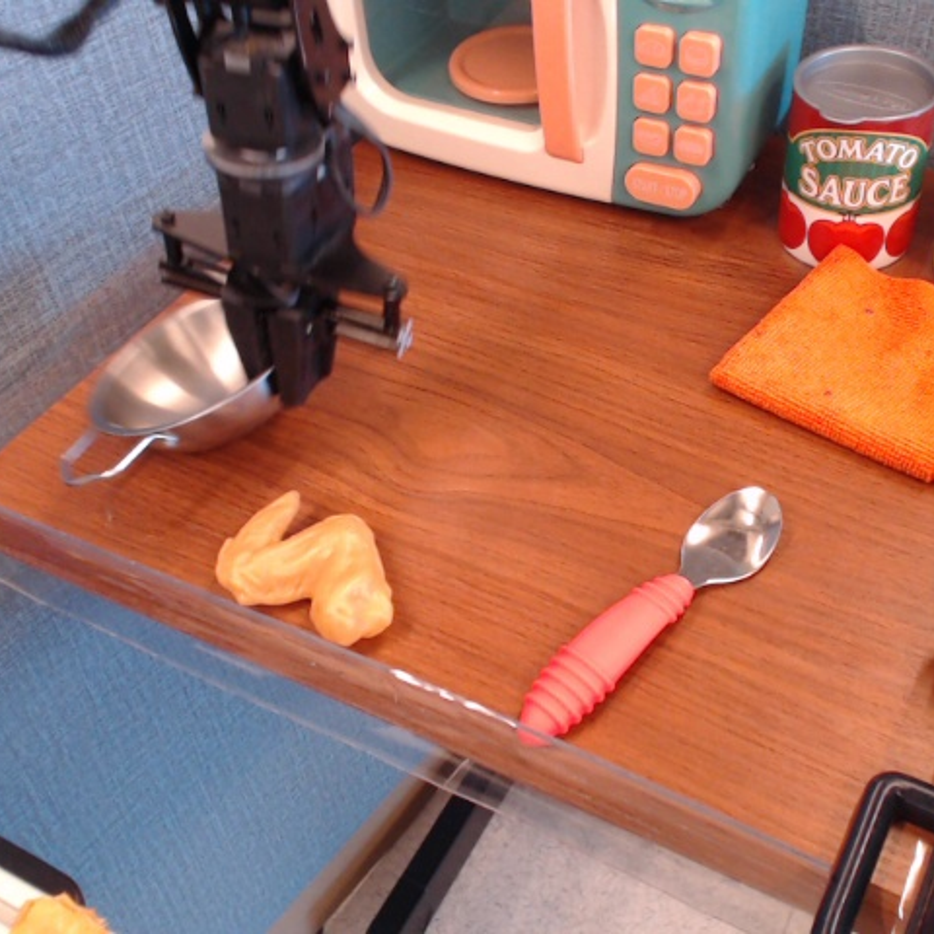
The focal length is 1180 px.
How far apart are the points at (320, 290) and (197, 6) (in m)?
0.10
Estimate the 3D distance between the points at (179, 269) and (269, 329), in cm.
4.0
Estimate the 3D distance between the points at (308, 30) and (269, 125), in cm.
3.5
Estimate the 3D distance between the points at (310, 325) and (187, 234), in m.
0.06
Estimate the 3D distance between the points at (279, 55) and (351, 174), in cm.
7.0
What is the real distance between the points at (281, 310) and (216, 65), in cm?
9.3
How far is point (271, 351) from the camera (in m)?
0.47
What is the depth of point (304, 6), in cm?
36.2
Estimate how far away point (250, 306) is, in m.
0.44
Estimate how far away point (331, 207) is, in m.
0.43
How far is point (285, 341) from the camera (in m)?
0.44
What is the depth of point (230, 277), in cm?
44.3
